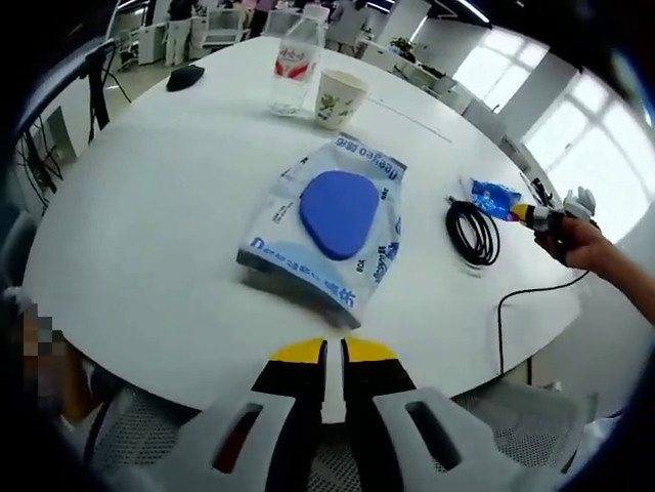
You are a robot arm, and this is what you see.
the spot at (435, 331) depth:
191mm
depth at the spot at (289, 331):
149mm
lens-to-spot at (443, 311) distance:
207mm
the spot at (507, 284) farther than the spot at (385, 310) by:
100mm
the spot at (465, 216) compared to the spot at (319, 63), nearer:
the spot at (465, 216)
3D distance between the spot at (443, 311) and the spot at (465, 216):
188mm
